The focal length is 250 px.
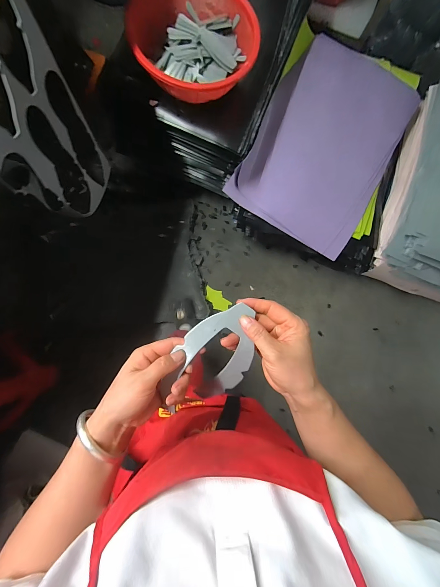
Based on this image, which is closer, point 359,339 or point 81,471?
point 81,471

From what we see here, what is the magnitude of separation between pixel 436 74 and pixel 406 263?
37.17 inches

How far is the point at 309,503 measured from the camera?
0.718ft

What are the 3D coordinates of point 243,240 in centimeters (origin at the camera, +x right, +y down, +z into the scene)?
(11.9, -26.9, 128.3)

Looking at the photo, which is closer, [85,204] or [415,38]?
[85,204]

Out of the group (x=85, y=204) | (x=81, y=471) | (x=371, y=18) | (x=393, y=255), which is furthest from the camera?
(x=371, y=18)

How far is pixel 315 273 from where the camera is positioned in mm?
1292

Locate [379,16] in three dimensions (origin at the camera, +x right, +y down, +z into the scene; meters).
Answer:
(0.700, -1.218, 1.110)

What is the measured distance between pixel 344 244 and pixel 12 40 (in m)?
1.109

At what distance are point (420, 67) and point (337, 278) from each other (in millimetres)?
1033

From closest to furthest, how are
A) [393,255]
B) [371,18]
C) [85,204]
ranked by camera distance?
[85,204] < [393,255] < [371,18]

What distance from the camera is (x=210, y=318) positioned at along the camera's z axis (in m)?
0.297

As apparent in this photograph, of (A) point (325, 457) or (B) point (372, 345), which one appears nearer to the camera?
(A) point (325, 457)

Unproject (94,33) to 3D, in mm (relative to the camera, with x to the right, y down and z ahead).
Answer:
(-661, -1369, 1329)

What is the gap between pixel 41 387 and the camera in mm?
1119

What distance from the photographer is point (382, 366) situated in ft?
4.679

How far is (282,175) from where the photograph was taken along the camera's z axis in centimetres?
106.7

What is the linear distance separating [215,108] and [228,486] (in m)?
1.068

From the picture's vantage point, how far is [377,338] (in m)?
1.389

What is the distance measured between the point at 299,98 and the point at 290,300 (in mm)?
888

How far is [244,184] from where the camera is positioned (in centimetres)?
101.4

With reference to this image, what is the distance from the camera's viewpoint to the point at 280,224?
1.071 m

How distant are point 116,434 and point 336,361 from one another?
1.298 meters
